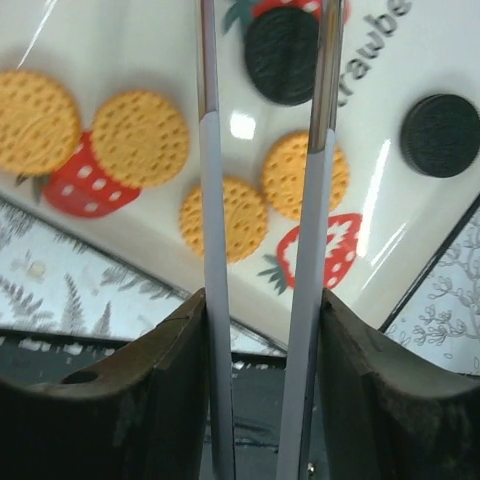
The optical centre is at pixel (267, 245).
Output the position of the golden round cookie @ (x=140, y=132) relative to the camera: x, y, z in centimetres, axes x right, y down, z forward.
-6.4, -5.6, 21.7
